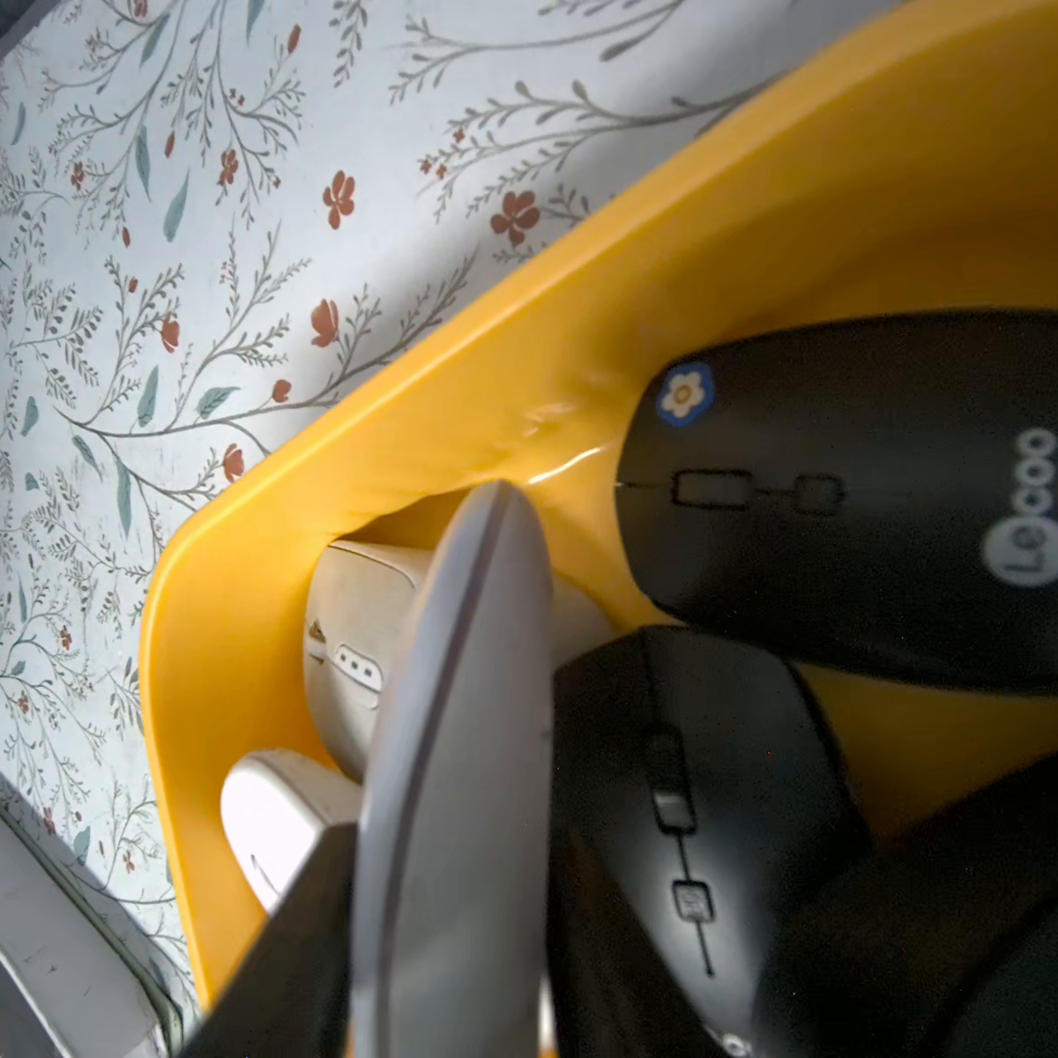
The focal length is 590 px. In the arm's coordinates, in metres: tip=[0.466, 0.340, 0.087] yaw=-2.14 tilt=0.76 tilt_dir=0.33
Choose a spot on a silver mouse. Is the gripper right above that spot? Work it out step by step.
Silver mouse: pixel (452, 778)
Going straight down, the gripper lands at: (554, 784)
Error right in the picture ≈ 0.013 m, after correcting for the viewing angle (in raw pixels, the point is left of the landing spot)
Error up in the picture ≈ 0.021 m
Picture right, in the arm's axes = (cos(yaw), sin(yaw)) = (cos(-2.14), sin(-2.14)) = (-0.539, -0.842)
Picture up, in the arm's axes = (-sin(yaw), cos(yaw)) = (0.842, -0.539)
Move = error right × picture right + error up × picture up = 0.013 × (-0.539, -0.842) + 0.021 × (0.842, -0.539) = (0.011, -0.022) m
Goal = tip + move = (0.466, 0.340) + (0.011, -0.022) = (0.477, 0.318) m
Length of the move = √(0.011² + (-0.022)²) = 0.025 m
Lined up (within 0.02 m)? 0.025 ≥ 0.02, so no
